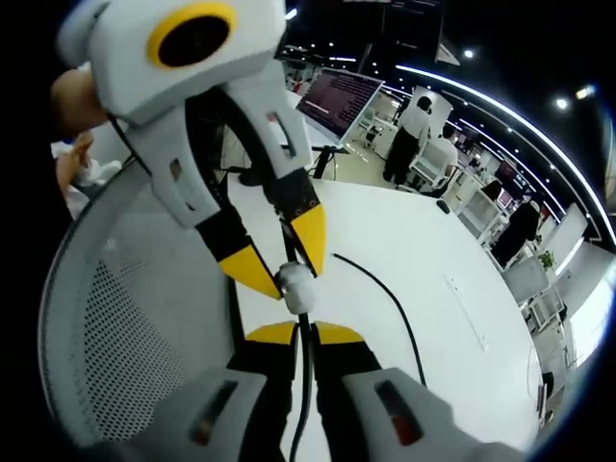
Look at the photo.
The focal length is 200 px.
Pixel (367, 196) — depth? Roughly is fine. Answer: 703 mm
closer one? pixel (373, 281) / the gland at pixel (293, 281) Answer: the gland at pixel (293, 281)
How far does the gland at pixel (293, 281) sit from pixel (373, 281)? Roughly is fine. Answer: 348 mm
Estimate how far from the lens pixel (156, 289) is. Roughly is fine. Answer: 253 mm
Pixel (367, 196) is how far from pixel (169, 160)? Roughly is fine. Answer: 694 mm
